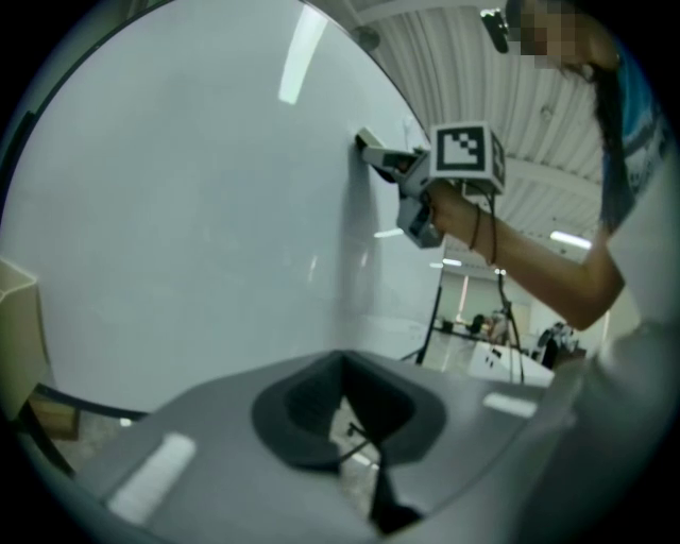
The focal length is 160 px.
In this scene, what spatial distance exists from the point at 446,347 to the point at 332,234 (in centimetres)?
476.3

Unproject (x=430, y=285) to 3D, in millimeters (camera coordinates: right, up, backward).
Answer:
(373, -58, -626)

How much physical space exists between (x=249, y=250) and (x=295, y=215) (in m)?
0.076

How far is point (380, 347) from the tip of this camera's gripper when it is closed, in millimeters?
340

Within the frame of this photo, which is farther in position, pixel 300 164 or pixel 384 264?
pixel 384 264

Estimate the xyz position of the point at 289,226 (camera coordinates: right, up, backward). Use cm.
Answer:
(-6.8, 5.8, -19.8)

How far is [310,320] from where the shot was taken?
0.238 m

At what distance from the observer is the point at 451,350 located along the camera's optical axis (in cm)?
343.3

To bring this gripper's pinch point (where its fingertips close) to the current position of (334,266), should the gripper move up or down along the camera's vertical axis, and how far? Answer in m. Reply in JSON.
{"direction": "up", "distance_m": 0.062}

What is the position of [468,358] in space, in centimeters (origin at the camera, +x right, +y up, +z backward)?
(296.1, -205.6, -293.2)

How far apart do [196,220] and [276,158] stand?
0.122m

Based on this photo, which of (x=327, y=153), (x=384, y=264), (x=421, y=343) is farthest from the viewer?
(x=421, y=343)

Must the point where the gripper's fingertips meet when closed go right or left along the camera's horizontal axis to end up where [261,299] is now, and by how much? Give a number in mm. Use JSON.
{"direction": "left", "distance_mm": 108}

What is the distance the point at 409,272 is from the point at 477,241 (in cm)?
29.1

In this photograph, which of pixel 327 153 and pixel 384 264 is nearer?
pixel 327 153

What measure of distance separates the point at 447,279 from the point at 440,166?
251.67 inches

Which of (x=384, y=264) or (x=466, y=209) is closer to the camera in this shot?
(x=466, y=209)

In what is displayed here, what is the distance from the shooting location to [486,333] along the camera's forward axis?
4401mm

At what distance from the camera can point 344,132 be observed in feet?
0.768

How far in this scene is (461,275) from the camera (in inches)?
198.33

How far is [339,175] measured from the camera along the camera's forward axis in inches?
9.44

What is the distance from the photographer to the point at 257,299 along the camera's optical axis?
0.181 meters

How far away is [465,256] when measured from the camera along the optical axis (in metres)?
4.340

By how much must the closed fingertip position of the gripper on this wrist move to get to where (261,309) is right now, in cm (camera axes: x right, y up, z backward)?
(-10.9, 0.5, -7.6)

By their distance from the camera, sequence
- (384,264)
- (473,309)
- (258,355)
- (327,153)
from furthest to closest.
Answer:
(473,309) → (384,264) → (327,153) → (258,355)

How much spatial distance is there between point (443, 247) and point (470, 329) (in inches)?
245.49

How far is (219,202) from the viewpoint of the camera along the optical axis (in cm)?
13.9
